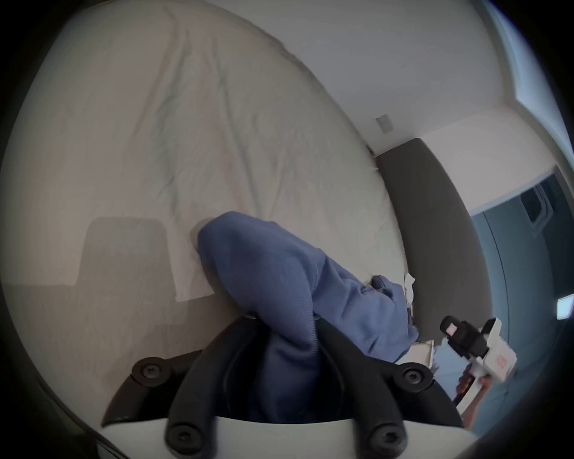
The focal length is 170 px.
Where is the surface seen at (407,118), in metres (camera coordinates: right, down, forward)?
(1.000, -0.931, 0.977)

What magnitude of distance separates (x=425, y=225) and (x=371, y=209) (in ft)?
2.585

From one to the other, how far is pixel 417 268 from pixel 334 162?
2.990 feet

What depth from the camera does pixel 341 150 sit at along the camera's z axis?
0.370 metres

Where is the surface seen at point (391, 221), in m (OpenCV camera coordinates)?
(0.451, -0.038, 0.647)

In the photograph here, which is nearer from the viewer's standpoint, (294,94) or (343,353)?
(343,353)

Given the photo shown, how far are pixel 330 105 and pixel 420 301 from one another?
1.087 meters

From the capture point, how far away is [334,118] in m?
0.495

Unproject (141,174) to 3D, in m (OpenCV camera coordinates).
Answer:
(-0.080, -0.031, 0.068)

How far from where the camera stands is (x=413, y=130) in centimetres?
104.7

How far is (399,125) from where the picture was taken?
1.058 meters

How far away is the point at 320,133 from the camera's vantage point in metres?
0.296

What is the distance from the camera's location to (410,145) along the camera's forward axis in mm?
1095

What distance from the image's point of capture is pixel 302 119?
0.255 meters

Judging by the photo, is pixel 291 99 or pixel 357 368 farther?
pixel 291 99

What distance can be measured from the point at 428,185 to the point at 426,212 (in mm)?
217

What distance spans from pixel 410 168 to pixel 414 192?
239mm

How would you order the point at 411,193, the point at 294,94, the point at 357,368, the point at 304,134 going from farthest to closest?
the point at 411,193, the point at 294,94, the point at 304,134, the point at 357,368

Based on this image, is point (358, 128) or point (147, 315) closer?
point (147, 315)

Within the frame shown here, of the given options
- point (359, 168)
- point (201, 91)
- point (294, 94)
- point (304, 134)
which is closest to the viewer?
point (201, 91)

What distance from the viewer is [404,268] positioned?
2.076ft

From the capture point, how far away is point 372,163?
806 mm

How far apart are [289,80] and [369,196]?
36.6 centimetres
